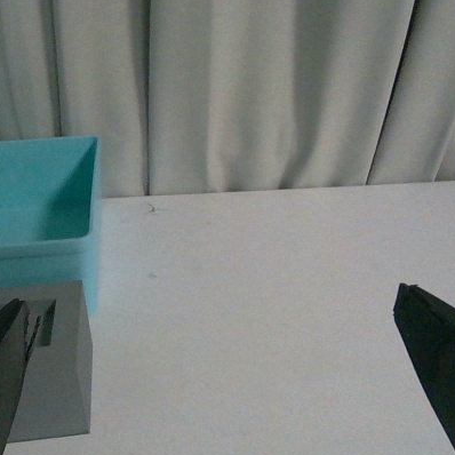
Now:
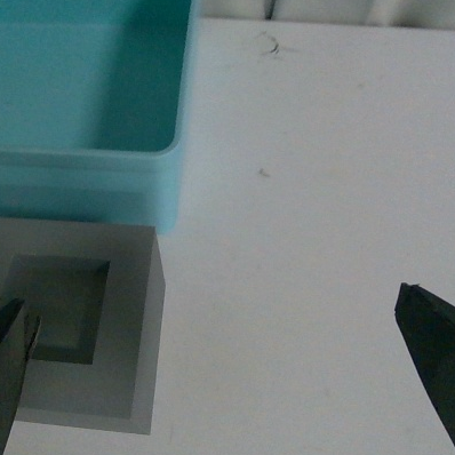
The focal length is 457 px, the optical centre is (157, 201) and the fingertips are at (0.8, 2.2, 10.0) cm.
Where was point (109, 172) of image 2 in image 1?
[50, 256]
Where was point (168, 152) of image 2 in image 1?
[87, 236]
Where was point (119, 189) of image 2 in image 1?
[56, 273]
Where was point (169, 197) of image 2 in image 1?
[89, 277]
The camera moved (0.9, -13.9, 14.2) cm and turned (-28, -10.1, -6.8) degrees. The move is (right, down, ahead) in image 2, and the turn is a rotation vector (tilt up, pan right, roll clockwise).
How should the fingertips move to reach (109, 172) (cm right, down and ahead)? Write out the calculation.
Same point in image 1: (50, 256)
Lens distortion: small
Corrected for the turn = (50, 256) rotated by (28, 10.1, 6.8) degrees = (137, 17)
Disparity in y = 17 - 172 = -155 px
Pixels from centre = 17 - 201 = -184 px
Depth = (focal length × move down - pixels from centre × move ahead) / disparity = (457 × (-13.9) - (-184) × 14.2) / (-155) = (-6352.3 - (-2612.8)) / (-155) = -3739.5 / (-155) = 24.1 cm
Right of the camera = (x - centre x) × depth / focal length = (109 - 157) × 24.1 / 457 = -2.5 cm
Down from the camera = (y - centre y) × depth / focal length = (172 - 201) × 24.1 / 457 = -1.5 cm
Offset = (right, down, depth) - fingertips = (-2.5, -1.5, 24.1) - (0.8, 2.2, 10.0) = (-3.3, -3.7, 14.1) cm
If I closed now, would that point be between the fingertips? no
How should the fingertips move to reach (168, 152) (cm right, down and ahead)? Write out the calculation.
Same point in image 1: (87, 236)
Lens distortion: small
Corrected for the turn = (87, 236) rotated by (28, 10.1, 6.8) degrees = (177, -2)
Disparity in y = -2 - 152 = -154 px
Pixels from centre = -2 - 201 = -203 px
Depth = (focal length × move down - pixels from centre × move ahead) / disparity = (457 × (-13.9) - (-203) × 14.2) / (-154) = (-6352.3 - (-2882.6)) / (-154) = -3469.7 / (-154) = 22.5 cm
Right of the camera = (x - centre x) × depth / focal length = (168 - 157) × 22.5 / 457 = 0.5 cm
Down from the camera = (y - centre y) × depth / focal length = (152 - 201) × 22.5 / 457 = -2.4 cm
Offset = (right, down, depth) - fingertips = (0.5, -2.4, 22.5) - (0.8, 2.2, 10.0) = (-0.3, -4.6, 12.5) cm
If I closed now, would that point be between the fingertips? no
